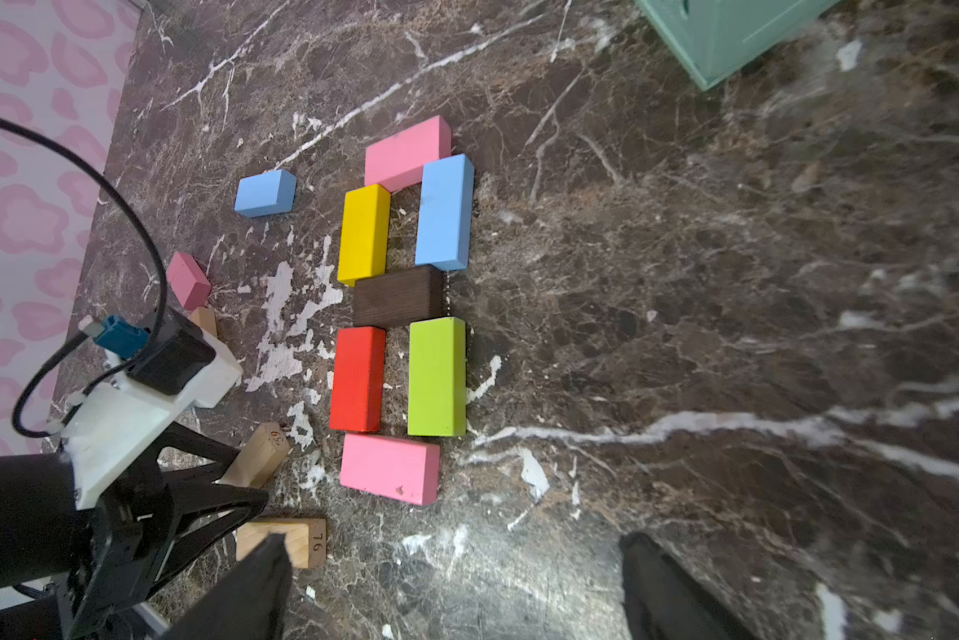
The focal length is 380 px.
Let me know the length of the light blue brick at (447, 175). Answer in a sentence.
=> I'd guess 6.3 cm.
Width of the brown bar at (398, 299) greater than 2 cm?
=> Yes
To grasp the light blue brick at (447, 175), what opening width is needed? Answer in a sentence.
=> I'd put it at 3.2 cm.
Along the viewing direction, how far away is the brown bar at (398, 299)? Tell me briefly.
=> 23.0 cm, roughly.
